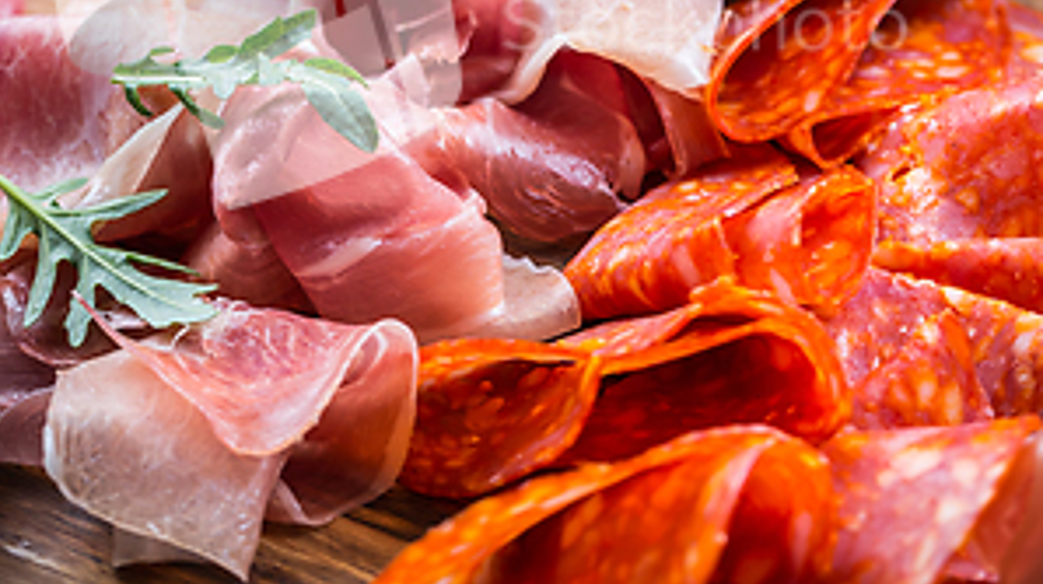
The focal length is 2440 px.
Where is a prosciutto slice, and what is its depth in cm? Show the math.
Pixel: (232, 428)
Opposite edges: (47, 463), (411, 396)
Size in pixels = √((411 − 47)² + (463 − 396)²) = 370 px
Real size ≈ 5.6 cm
Depth = focal length × real size / size in pixels = 2440 × 5.6 / 370 = 36.9 cm
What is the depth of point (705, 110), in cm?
39.8
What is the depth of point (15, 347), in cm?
38.5
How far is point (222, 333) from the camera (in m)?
0.38
